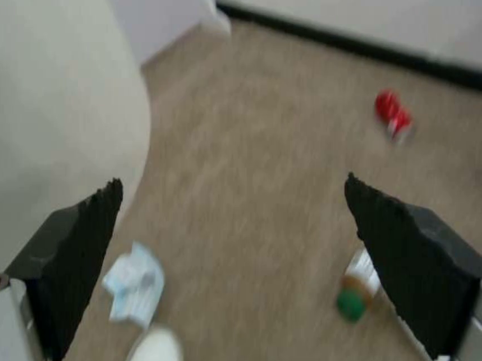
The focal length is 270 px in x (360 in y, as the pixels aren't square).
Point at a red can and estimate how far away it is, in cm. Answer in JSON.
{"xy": [392, 114], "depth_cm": 72.0}
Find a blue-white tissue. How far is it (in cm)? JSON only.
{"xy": [134, 286], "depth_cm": 50.8}
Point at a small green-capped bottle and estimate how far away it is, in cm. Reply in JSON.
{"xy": [358, 288], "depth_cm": 44.9}
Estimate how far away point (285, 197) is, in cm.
62.8
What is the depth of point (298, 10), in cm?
100.3
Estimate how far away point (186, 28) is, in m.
1.077
